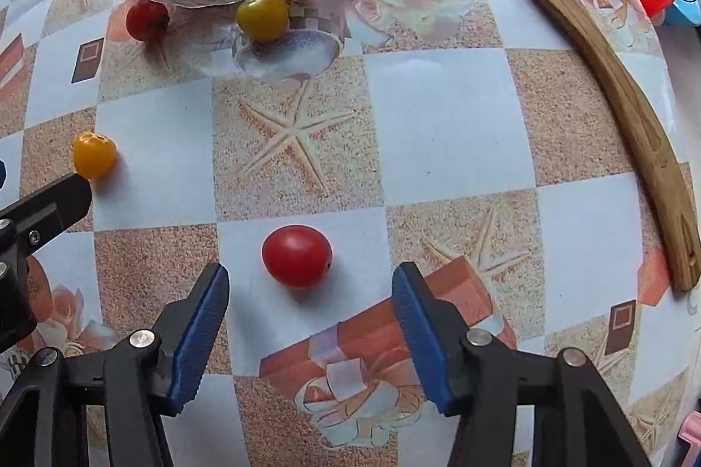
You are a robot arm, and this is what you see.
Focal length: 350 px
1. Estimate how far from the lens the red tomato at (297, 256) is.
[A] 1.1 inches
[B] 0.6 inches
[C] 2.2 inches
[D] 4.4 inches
[D] 4.4 inches
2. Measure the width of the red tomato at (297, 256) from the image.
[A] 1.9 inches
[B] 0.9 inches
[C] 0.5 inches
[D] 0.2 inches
[B] 0.9 inches
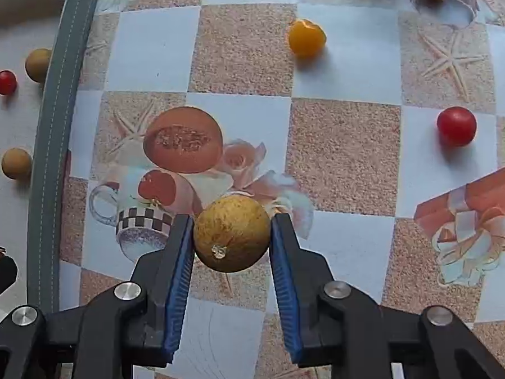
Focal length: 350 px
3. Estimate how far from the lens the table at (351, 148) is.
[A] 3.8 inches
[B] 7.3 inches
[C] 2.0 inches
[B] 7.3 inches
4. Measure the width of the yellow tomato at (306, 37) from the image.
0.9 inches
